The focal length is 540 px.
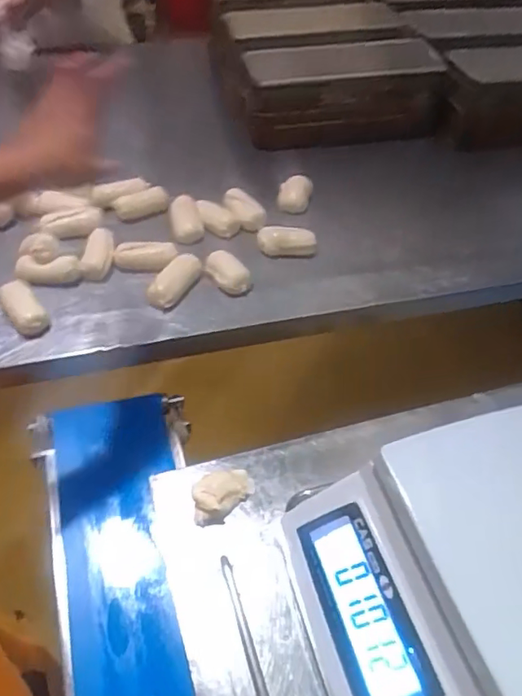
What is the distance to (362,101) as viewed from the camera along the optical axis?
97.1 cm

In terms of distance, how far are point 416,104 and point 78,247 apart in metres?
0.65

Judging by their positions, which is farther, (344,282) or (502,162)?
(502,162)

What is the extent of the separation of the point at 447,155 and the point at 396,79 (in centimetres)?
19.5

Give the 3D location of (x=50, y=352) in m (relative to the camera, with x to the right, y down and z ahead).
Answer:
(-0.283, 0.007, 0.715)

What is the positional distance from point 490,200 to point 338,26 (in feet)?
1.48

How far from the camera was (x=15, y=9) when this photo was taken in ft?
3.52

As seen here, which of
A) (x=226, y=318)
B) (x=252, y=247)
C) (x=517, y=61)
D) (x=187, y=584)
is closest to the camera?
(x=187, y=584)

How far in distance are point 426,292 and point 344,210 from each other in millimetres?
390

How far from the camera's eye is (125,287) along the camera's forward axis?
31.97 inches

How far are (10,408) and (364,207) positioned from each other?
769 millimetres

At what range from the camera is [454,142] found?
107.8 centimetres

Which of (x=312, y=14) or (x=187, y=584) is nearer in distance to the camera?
(x=187, y=584)

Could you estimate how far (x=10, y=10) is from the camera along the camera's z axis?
3.580ft

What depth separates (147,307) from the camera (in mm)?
778

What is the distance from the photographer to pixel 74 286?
0.80 meters

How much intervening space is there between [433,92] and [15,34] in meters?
0.80

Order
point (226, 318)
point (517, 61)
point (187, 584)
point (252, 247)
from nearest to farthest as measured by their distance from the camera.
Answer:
point (187, 584)
point (226, 318)
point (252, 247)
point (517, 61)

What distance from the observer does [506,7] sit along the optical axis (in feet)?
3.60

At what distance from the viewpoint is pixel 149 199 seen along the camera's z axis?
0.90 meters

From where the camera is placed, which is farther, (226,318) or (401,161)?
(401,161)

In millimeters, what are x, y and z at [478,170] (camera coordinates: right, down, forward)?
(425, -347, 1104)

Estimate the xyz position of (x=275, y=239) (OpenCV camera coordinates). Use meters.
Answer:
(0.020, -0.159, 0.812)
